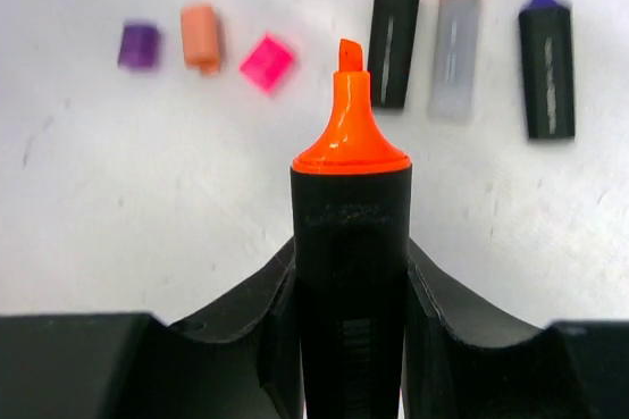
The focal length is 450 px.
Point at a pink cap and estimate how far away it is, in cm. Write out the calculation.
Position in the image: (267, 63)
Opposite edges: (253, 81), (283, 44)
Apparent size = √((283 - 253)² + (81 - 44)²) = 48 px
True size ≈ 3.0 cm
Depth = focal length · true size / apparent size = 450 · 3.0 / 48 = 28.1 cm
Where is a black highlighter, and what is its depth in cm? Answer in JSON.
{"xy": [350, 229], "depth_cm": 10.0}
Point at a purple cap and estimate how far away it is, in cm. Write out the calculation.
Position in the image: (140, 44)
Opposite edges: (137, 71), (142, 22)
Apparent size = √((142 - 137)² + (71 - 22)²) = 49 px
True size ≈ 3.5 cm
Depth = focal length · true size / apparent size = 450 · 3.5 / 49 = 32.1 cm
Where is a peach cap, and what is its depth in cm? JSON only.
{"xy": [200, 36], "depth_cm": 29.1}
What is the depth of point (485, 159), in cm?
25.2
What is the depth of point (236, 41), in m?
0.30
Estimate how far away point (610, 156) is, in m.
0.24
